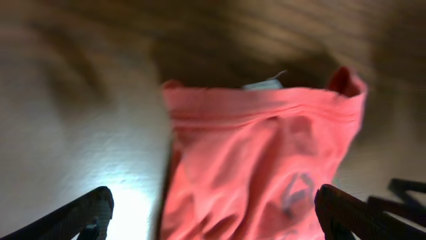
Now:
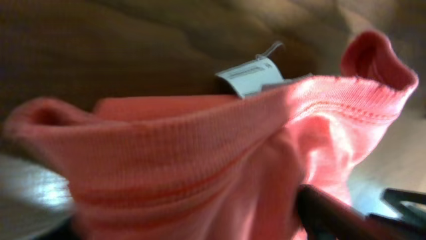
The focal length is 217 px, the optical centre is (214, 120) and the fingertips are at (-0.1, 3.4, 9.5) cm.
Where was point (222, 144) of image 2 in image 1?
[240, 108]
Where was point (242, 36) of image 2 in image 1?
[260, 66]
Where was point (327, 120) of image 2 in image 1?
[312, 120]
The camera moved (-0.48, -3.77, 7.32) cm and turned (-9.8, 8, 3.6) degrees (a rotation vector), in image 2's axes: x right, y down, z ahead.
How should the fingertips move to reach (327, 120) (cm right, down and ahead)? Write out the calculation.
Same point in image 1: (312, 120)
Lens distortion: small
Without the rotation = (312, 120) rotated by (9.8, -8, -3.6) degrees = (277, 78)
Disparity in x = 277 - 327 = -50 px
Pixels from centre = 277 - 214 = 63 px
Depth = (focal length * move right - pixels from centre * move ahead) / disparity = (217 * (-0.48) - 63 * 7.32) / (-50) = (-104.16 - 461.16) / (-50) = -565.32 / (-50) = 11.3 cm
Right of the camera = (x - centre x) * depth / focal length = (327 - 214) * 11.3 / 217 = 5.9 cm
Down from the camera = (y - centre y) * depth / focal length = (120 - 120) * 11.3 / 217 = 0.0 cm
Offset = (right, down, depth) - fingertips = (5.9, 0.0, 11.3) - (-0.1, 3.4, 9.5) = (6.0, -3.4, 1.8) cm
Between the fingers? no
